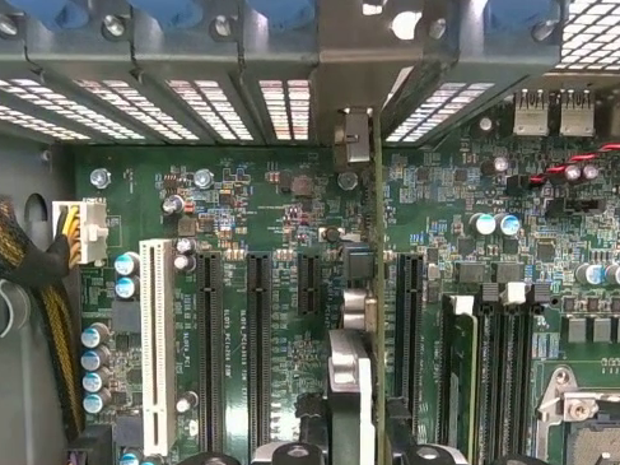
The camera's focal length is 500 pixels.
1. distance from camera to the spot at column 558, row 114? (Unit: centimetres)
about 19.3 centimetres
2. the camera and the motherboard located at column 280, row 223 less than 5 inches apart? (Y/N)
N
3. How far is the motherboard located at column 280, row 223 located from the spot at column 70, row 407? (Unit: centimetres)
about 11.4 centimetres
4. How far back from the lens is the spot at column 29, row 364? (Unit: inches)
about 7.2 inches
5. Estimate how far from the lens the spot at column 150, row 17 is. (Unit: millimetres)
about 96 millimetres
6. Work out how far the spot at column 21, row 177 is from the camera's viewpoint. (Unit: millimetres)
about 178 millimetres
